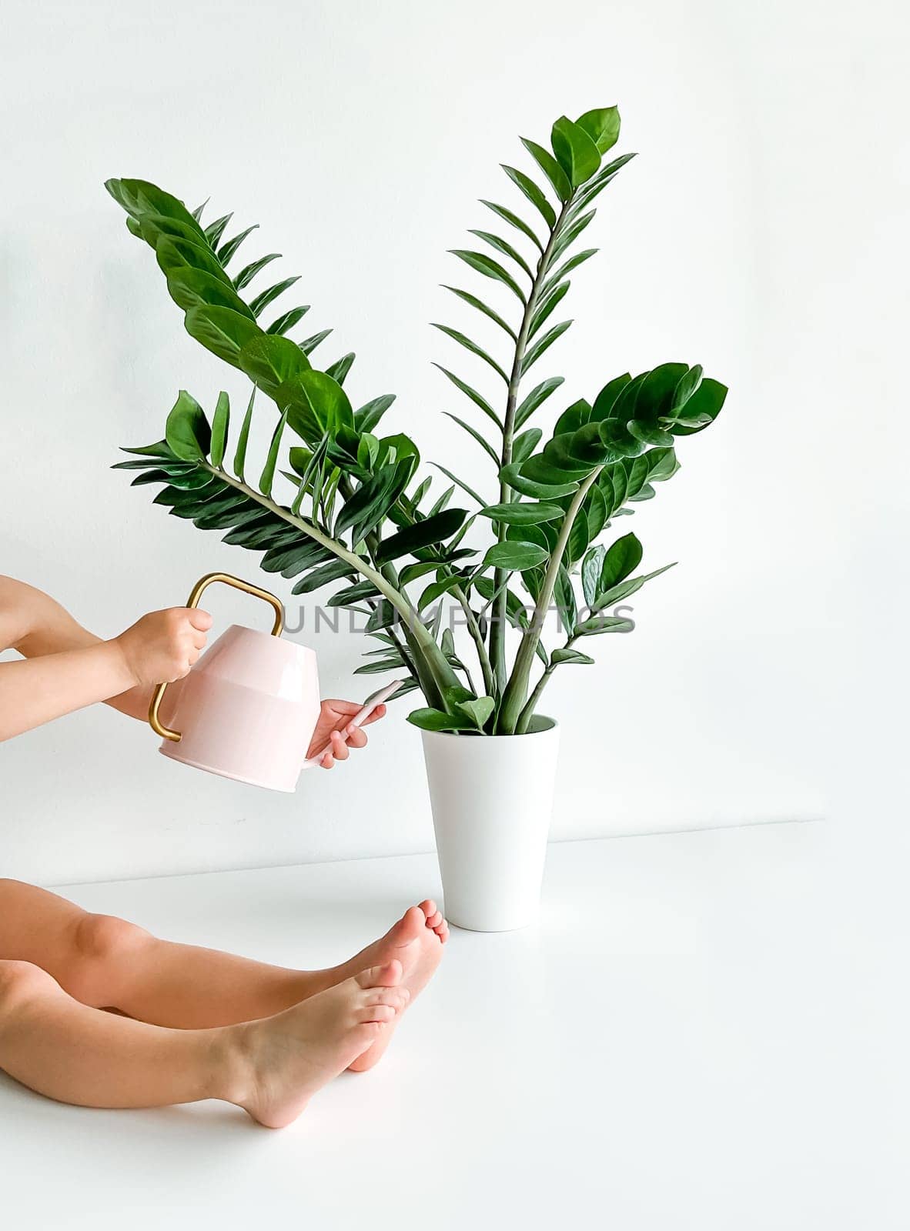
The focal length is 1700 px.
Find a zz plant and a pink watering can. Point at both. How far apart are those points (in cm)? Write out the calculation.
Zz plant: pixel (378, 477), depth ≈ 149.6 cm
Pink watering can: pixel (245, 703), depth ≈ 138.9 cm
Gap across the image ≈ 21.9 cm
Depth gap = 149.6 - 138.9 = 10.7 cm
Straight-line distance = √(gap across the image² + depth gap²) = √(21.9² + 10.7²) = 24.4 cm
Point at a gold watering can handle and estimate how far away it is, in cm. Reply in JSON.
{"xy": [196, 603], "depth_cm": 147.1}
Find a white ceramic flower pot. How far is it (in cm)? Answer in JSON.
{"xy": [493, 822], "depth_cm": 161.2}
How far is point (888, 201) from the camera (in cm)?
195.2
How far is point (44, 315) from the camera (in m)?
1.73
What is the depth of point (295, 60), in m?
1.76
